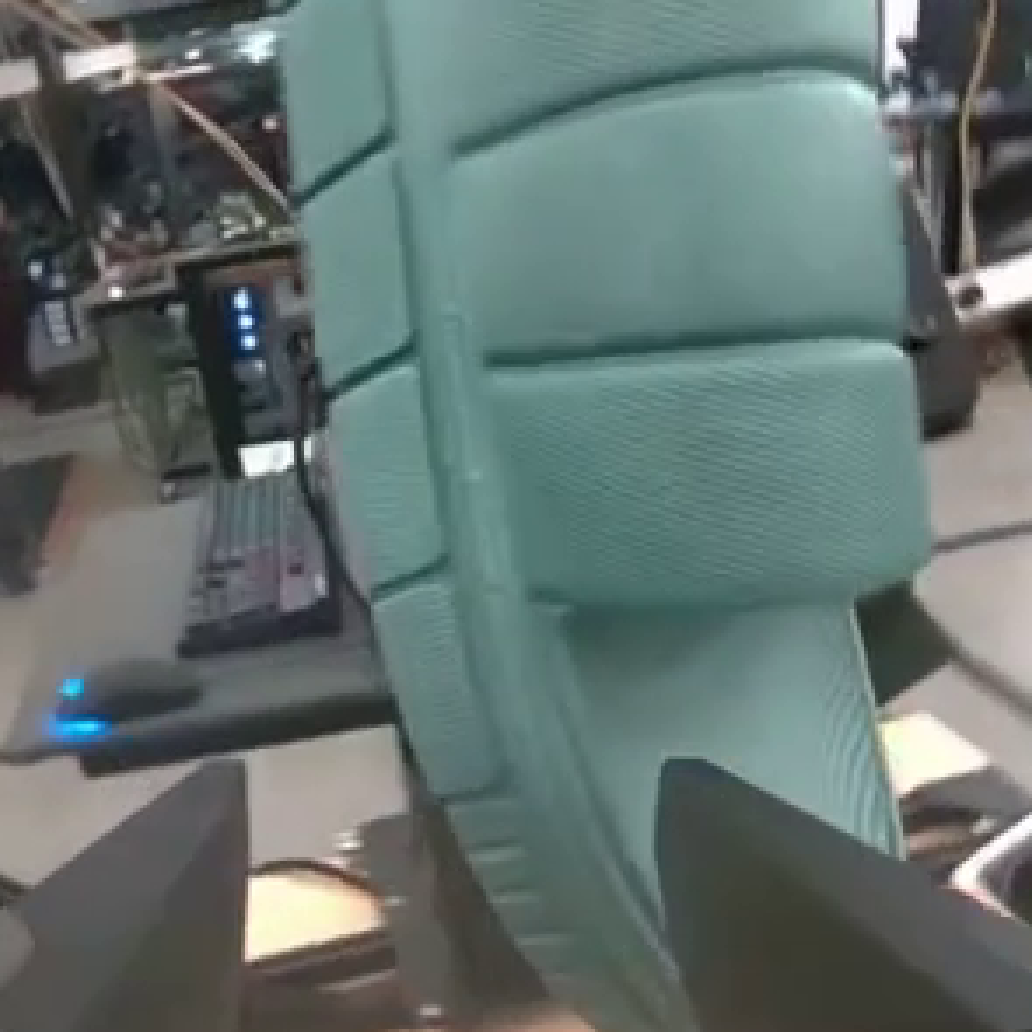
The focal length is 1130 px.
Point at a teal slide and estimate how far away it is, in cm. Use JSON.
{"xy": [599, 208], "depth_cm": 11.4}
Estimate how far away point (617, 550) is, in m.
0.118
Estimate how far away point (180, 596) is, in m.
1.172
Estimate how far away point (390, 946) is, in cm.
72.6
